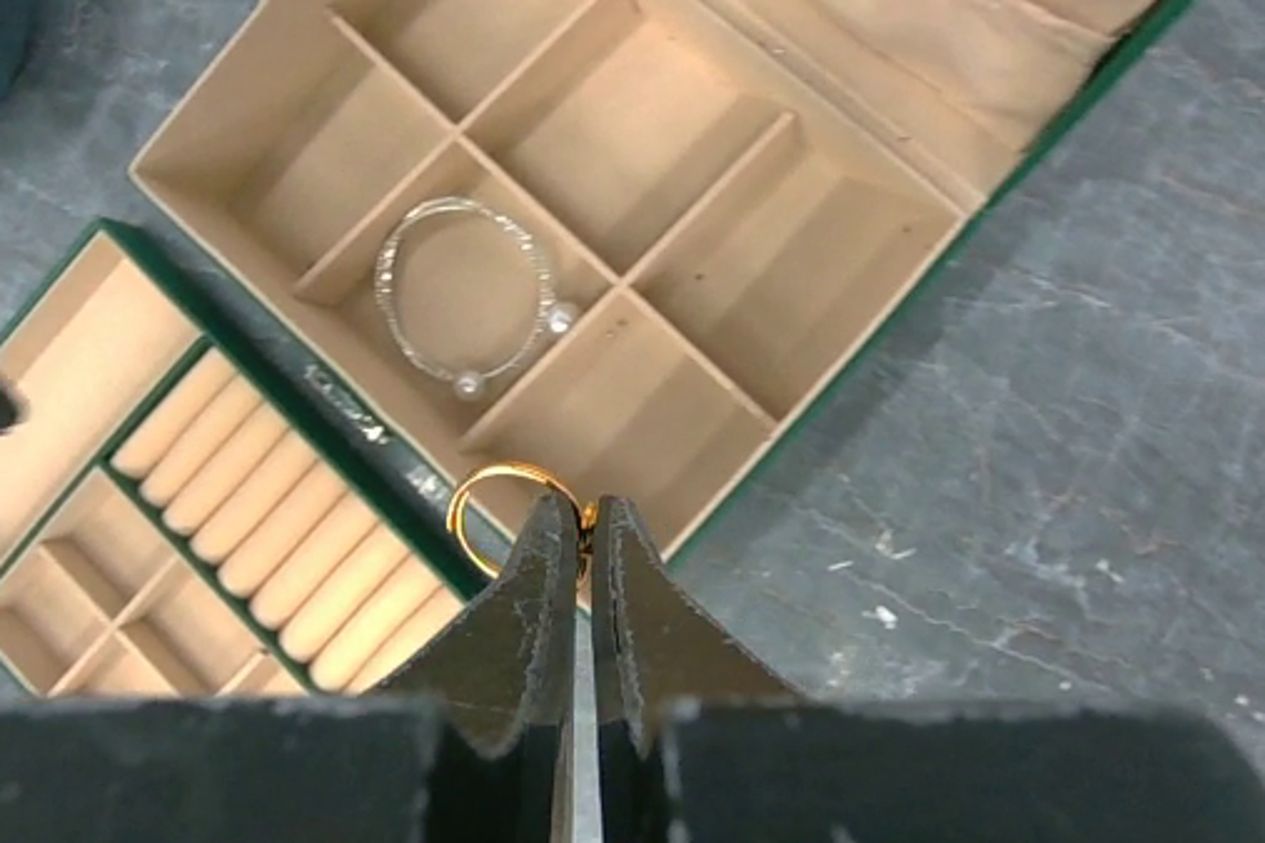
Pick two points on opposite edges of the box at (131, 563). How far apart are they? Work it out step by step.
Actual span: about 15.9 cm
Edges: (17, 678), (297, 397)
Span in pixels = sqrt((297 - 17)^2 + (678 - 397)^2) = 397 px
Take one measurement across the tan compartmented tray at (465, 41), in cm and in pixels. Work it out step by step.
Actual span: about 16.7 cm
Edges: (375, 407), (700, 3)
Span in pixels = sqrt((700 - 375)^2 + (407 - 3)^2) = 518 px
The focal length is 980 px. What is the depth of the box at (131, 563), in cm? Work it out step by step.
Depth = focal length * actual span / span in pixels = 980 * 15.9 / 397 = 39.2 cm
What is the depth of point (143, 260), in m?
0.377
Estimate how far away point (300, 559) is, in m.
0.362
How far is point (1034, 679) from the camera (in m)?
0.332
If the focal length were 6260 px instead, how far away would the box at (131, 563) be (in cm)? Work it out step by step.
Depth = focal length * actual span / span in pixels = 6260 * 15.9 / 397 = 250.7 cm
